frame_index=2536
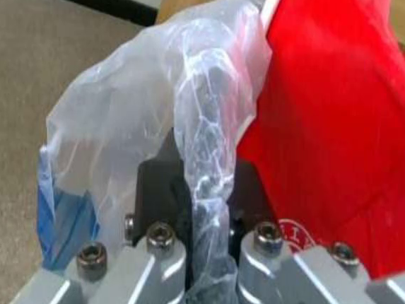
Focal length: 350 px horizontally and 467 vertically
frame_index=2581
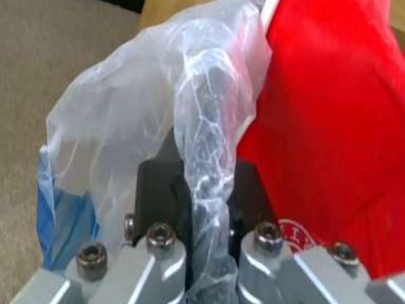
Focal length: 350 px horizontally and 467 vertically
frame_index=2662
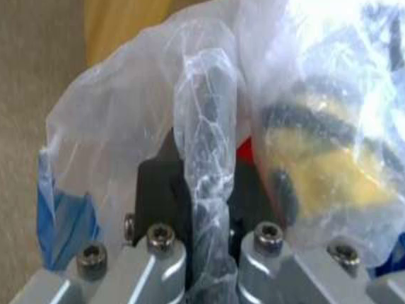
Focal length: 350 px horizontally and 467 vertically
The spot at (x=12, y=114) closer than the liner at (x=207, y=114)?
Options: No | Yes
No
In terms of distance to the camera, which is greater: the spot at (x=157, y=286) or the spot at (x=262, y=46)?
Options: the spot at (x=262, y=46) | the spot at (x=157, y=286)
the spot at (x=262, y=46)
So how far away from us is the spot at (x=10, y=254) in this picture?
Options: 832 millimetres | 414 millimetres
414 millimetres
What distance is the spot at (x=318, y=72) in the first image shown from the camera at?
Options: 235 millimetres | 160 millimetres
160 millimetres
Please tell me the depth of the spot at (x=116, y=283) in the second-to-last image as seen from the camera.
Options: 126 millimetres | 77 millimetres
77 millimetres
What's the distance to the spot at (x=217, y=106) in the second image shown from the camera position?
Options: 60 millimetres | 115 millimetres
115 millimetres
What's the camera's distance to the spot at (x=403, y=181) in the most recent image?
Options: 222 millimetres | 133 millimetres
133 millimetres
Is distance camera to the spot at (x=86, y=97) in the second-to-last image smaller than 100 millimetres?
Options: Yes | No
No
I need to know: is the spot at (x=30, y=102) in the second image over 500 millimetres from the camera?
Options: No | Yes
Yes
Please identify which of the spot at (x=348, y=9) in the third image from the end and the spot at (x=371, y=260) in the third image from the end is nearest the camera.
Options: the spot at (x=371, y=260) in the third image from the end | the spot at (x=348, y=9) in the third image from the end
the spot at (x=348, y=9) in the third image from the end
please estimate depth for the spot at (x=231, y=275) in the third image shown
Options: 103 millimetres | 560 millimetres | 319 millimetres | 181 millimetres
103 millimetres
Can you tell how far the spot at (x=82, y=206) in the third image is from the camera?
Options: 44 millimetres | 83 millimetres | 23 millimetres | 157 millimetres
157 millimetres
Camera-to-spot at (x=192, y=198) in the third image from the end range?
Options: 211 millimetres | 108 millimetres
108 millimetres
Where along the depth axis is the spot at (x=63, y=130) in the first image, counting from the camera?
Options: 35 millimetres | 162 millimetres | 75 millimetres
162 millimetres
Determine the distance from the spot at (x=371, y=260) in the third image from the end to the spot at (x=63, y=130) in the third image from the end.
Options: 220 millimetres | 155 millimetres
155 millimetres
